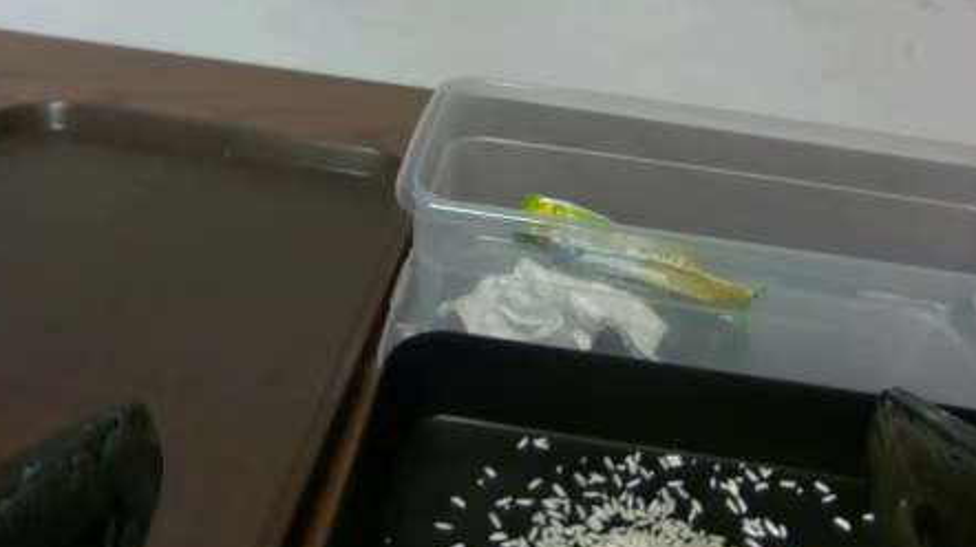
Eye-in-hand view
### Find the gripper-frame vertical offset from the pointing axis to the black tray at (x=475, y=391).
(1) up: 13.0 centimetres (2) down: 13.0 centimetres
(2)

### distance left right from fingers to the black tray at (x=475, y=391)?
Left: 1.0 centimetres.

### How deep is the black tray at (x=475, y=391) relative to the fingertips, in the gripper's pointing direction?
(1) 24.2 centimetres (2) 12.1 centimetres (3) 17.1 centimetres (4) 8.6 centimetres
(3)

